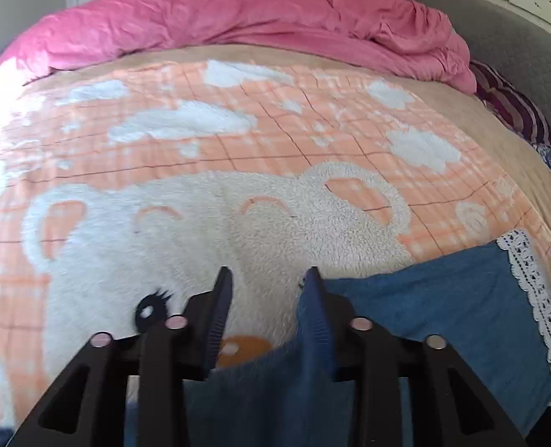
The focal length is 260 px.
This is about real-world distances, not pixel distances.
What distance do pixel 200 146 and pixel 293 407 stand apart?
0.244m

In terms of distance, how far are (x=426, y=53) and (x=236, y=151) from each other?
0.772 metres

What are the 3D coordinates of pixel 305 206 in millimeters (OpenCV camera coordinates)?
(26, -14, 222)

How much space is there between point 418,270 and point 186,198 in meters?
0.201

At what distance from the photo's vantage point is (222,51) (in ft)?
1.621

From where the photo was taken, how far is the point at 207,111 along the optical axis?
29.3cm

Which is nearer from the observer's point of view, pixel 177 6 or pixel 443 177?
pixel 443 177

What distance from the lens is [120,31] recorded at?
40.9 cm

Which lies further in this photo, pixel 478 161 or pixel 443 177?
pixel 478 161

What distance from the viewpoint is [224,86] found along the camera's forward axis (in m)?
0.337

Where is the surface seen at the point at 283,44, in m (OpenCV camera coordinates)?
(0.023, -0.455, 0.539)

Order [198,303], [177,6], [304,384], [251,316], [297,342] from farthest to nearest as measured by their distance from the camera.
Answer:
1. [177,6]
2. [251,316]
3. [297,342]
4. [304,384]
5. [198,303]

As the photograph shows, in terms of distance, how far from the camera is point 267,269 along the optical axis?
0.182 metres

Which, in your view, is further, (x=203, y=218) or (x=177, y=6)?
(x=177, y=6)

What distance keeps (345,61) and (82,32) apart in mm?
698

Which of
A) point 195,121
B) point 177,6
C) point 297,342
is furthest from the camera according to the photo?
point 177,6

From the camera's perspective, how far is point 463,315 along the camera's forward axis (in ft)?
0.504

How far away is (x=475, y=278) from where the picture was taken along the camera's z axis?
17.5 cm

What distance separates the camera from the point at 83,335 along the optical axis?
125 mm

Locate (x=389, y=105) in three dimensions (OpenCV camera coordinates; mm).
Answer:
(208, -210, 395)

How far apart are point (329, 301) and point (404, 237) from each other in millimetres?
159

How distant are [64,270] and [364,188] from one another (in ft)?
0.921

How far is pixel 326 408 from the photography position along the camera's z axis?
0.108 m
